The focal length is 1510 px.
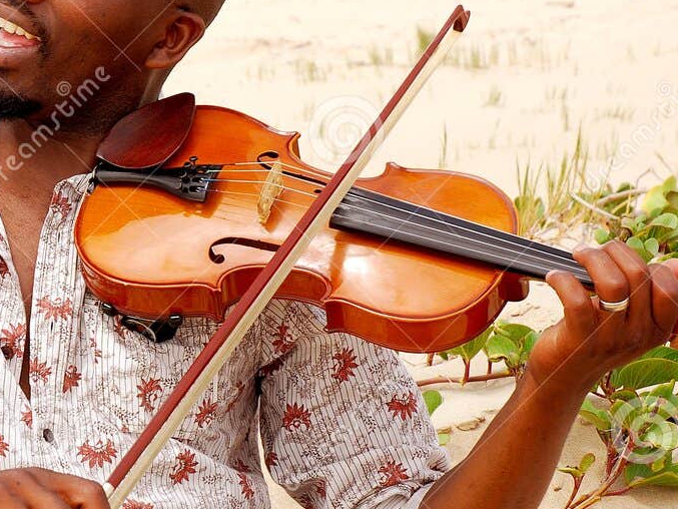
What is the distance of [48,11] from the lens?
1854 mm

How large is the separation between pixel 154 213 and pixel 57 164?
153 millimetres

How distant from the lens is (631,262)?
168cm

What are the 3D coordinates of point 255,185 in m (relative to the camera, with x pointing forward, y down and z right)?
(2.01, -0.09, -0.11)

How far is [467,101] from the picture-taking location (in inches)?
227

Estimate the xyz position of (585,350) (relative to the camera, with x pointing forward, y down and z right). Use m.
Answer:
(1.67, 0.10, 0.27)

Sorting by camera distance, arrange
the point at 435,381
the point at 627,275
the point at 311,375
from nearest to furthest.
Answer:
the point at 627,275
the point at 311,375
the point at 435,381

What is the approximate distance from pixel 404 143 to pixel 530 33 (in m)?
2.47

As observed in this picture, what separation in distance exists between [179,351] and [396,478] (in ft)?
1.10

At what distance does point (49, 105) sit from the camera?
1907mm

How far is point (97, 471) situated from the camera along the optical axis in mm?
1792

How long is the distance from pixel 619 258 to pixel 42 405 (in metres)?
0.69

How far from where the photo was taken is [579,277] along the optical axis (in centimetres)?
170

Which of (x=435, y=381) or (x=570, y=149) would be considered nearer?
(x=435, y=381)

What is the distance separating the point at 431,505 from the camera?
1899mm

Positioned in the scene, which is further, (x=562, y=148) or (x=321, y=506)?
(x=562, y=148)

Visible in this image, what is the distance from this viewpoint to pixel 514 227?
1910 millimetres

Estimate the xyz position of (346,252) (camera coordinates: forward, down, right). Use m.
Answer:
(1.87, 0.00, 0.01)

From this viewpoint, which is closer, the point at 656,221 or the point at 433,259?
the point at 433,259

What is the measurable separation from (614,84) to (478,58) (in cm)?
69

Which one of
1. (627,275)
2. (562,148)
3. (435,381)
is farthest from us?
(562,148)

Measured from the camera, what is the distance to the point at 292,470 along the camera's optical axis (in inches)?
79.0

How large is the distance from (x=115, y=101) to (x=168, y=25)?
121 millimetres
